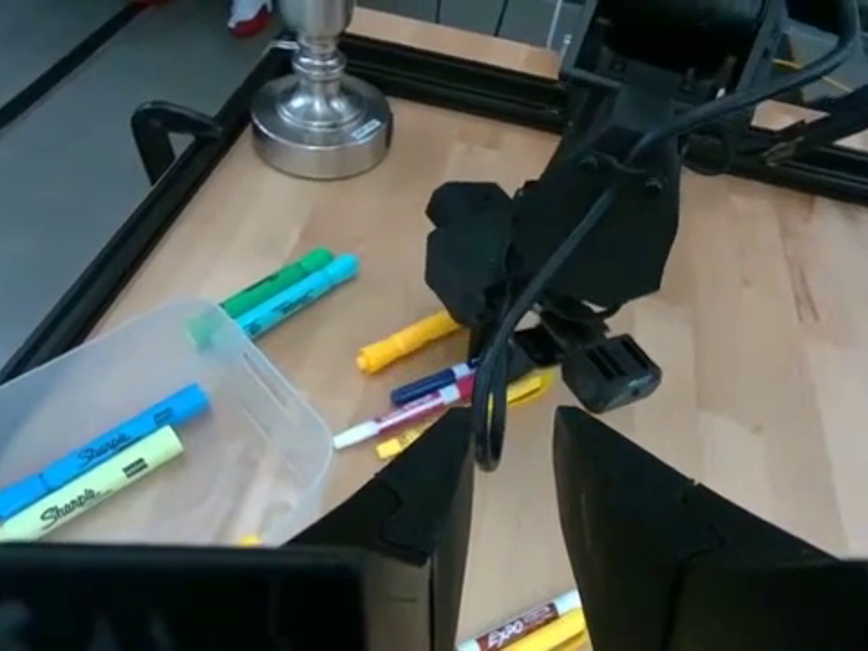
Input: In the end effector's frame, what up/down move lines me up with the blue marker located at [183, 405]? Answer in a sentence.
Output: In the gripper's frame, the vertical correction needed to align with the blue marker located at [183, 405] is 11.1 centimeters down.
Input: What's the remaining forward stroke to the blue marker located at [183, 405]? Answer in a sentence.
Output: The forward distance from the fingertips along the tool axis to the blue marker located at [183, 405] is 22.6 centimeters.
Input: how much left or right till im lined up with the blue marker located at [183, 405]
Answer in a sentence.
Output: Centering the tool tip on the blue marker located at [183, 405] calls for a sideways translation of 17.5 centimeters left.
